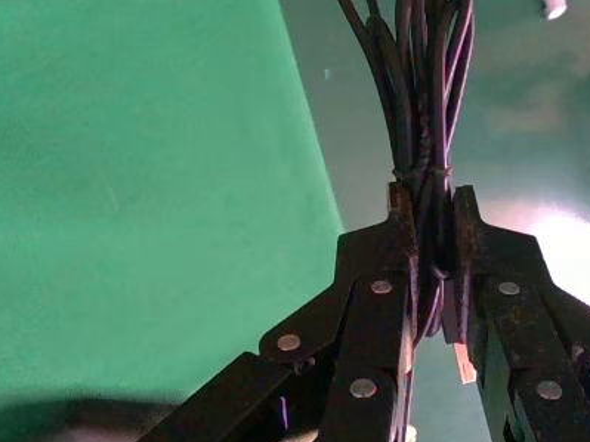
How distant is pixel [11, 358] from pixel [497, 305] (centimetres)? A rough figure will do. 35 cm.
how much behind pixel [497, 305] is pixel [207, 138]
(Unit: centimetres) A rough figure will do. 33 cm.
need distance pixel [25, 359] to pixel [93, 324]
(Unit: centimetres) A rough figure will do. 4 cm.
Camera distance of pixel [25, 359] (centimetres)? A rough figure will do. 40 cm.
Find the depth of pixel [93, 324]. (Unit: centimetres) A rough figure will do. 41 cm.
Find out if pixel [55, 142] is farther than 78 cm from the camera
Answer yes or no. No.
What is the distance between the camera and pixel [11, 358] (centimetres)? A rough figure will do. 39 cm.
